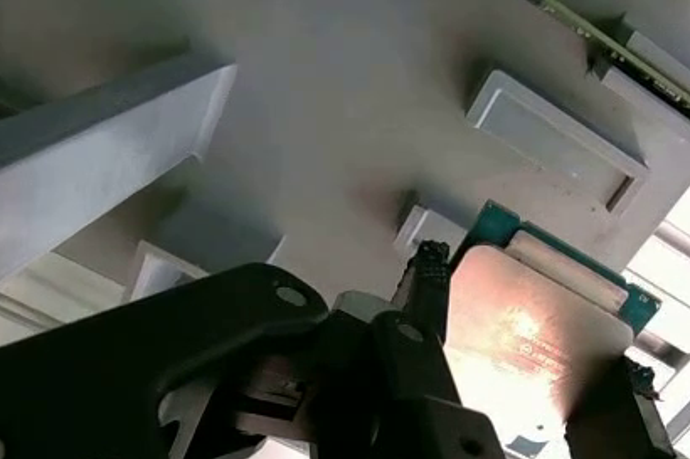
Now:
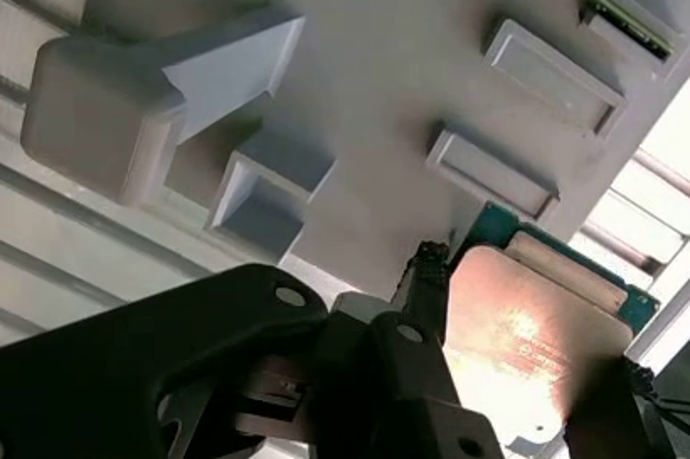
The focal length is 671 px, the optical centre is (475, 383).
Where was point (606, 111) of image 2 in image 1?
[622, 183]
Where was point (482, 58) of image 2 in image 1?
[463, 117]
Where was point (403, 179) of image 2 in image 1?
[368, 259]
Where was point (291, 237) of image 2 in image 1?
hidden
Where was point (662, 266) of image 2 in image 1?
[687, 356]
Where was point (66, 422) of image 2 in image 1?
on the gripper
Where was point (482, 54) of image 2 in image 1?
[463, 113]
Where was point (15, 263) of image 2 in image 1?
out of view
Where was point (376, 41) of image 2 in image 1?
[328, 94]
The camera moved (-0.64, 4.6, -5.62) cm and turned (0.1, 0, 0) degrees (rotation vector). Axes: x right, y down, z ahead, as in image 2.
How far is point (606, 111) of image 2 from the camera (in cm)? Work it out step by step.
Same point in image 1: (622, 183)
Lens distortion: small
With the camera's turn undone = (622, 183) rotated by (-0.1, 0, 0) degrees = (622, 184)
Disparity in y = 184 − 111 = 73 px
Pixels from centre = 184 − 383 = -199 px
Depth = (focal length × move down − pixels from centre × move ahead) / disparity = (671 × 4.6 − (-199) × (-5.62)) / 73 = (3086.6 − 1118.38) / 73 = 1968.22 / 73 = 27.0 cm
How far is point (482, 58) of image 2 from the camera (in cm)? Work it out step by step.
Same point in image 1: (463, 117)
Lens distortion: small
With the camera's turn undone = (463, 117) rotated by (-0.1, 0, 0) degrees = (463, 118)
Disparity in y = 118 − 58 = 60 px
Pixels from centre = 118 − 383 = -265 px
Depth = (focal length × move down − pixels from centre × move ahead) / disparity = (671 × 4.6 − (-265) × (-5.62)) / 60 = (3086.6 − 1489.3) / 60 = 1597.3 / 60 = 26.6 cm
